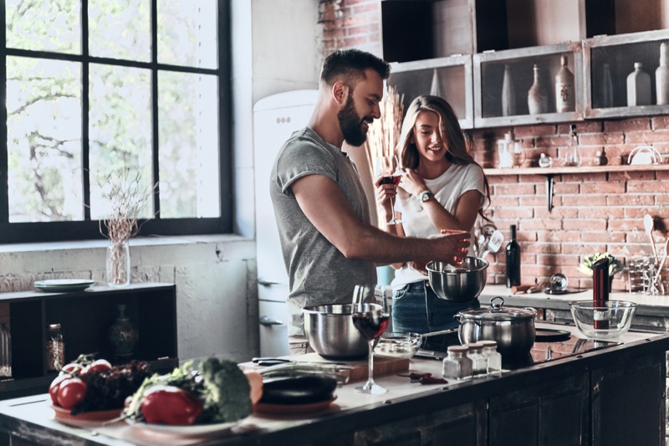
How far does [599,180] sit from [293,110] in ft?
6.23

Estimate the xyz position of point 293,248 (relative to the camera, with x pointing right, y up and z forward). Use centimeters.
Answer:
(-13, -8, 279)

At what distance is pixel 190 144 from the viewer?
19.1ft

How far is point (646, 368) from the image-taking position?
2.99 m

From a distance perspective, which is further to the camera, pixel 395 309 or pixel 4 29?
pixel 4 29

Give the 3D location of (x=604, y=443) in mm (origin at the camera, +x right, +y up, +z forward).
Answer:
(858, -703, 2781)

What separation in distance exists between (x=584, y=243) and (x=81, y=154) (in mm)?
3031

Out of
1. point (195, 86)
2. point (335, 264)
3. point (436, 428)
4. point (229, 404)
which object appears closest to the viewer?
point (229, 404)

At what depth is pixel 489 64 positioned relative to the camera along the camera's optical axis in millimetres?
5117

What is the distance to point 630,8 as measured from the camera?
496cm

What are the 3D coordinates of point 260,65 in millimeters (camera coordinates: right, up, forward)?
(-499, 1059, 5887)

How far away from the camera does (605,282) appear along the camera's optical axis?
305cm

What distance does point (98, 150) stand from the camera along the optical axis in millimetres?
5281

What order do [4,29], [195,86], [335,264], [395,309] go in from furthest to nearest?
[195,86], [4,29], [395,309], [335,264]

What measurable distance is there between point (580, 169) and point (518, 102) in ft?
1.71

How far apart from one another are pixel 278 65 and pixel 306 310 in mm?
3808

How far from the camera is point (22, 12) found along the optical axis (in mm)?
4949

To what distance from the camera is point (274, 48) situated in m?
5.99

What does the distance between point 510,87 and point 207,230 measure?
2.20 metres

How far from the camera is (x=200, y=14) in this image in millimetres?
5902

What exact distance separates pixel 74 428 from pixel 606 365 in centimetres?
166

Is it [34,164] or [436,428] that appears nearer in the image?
[436,428]
